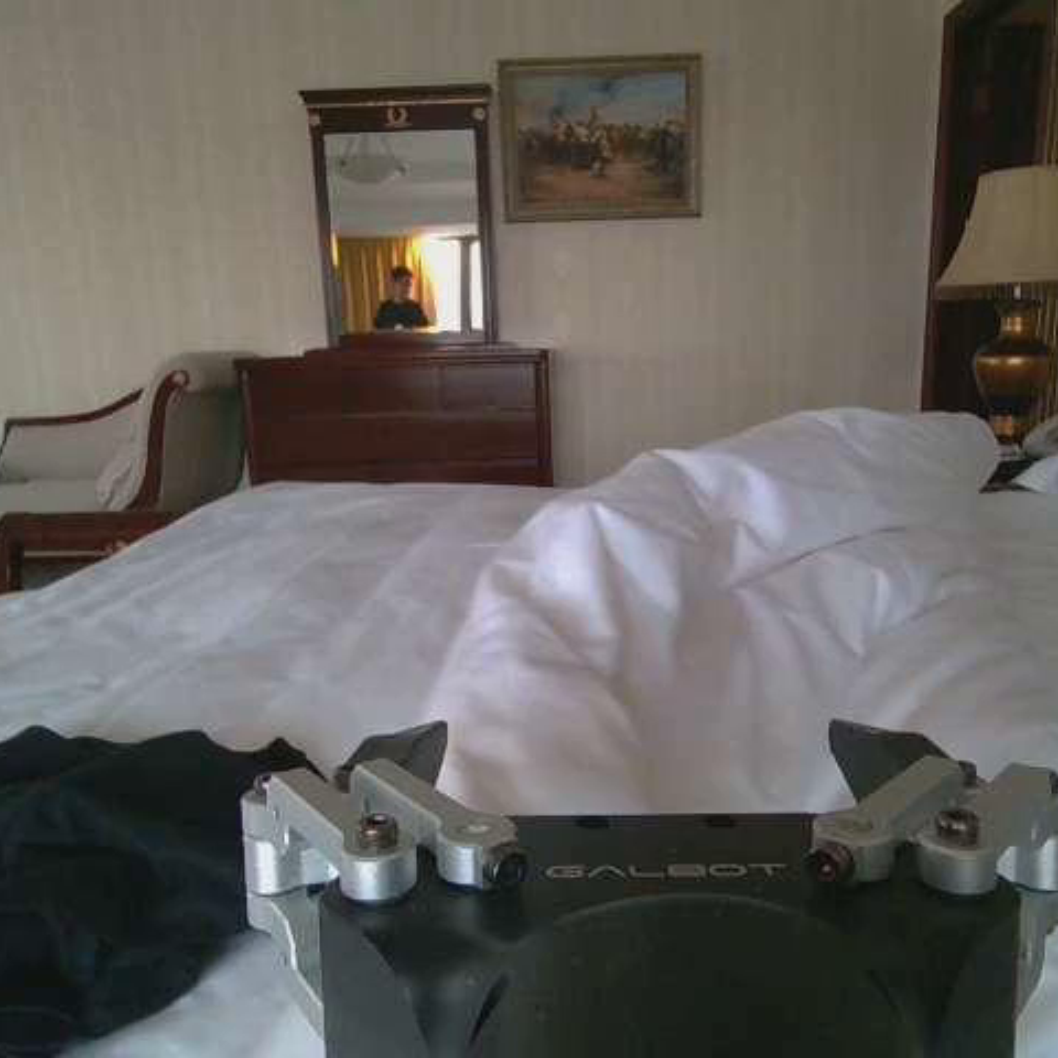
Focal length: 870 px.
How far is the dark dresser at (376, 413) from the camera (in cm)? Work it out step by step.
Actual size: about 111.8 cm
Edges: (245, 413), (547, 413)
Apparent size = 547 - 245 = 302 px
Distance = focal length * actual size / apparent size = 870 * 111.8 / 302 = 322.1 cm
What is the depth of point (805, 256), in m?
3.490
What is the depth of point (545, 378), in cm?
317.2
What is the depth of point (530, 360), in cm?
315.8
